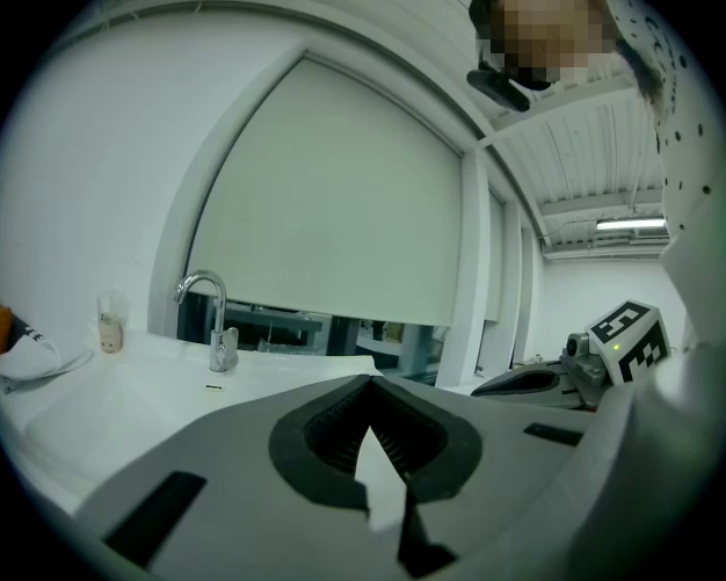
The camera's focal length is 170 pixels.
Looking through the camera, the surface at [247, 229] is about 58 centimeters away.
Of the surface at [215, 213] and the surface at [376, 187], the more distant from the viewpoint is the surface at [376, 187].
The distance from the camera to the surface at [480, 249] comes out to 108 centimeters.
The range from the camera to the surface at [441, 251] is 108 centimeters.
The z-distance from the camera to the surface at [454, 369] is 108 centimeters.
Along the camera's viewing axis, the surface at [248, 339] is 102 centimeters out.
